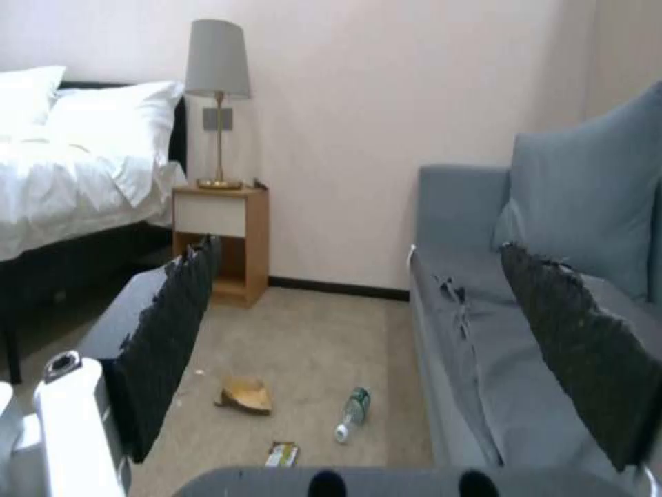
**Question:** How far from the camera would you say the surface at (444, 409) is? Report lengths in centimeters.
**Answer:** The depth is 62.8 cm.

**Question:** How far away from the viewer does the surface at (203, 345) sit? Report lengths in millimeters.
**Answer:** Its depth is about 1349 mm.

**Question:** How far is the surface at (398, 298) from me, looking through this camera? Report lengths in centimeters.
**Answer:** It's 191.3 cm away.

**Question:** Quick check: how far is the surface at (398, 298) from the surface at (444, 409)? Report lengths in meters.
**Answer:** Roughly 1.297 m in a straight line.

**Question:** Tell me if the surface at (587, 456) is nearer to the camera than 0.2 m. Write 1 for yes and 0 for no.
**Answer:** 0

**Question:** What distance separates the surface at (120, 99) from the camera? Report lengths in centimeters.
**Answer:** About 174.4 cm.

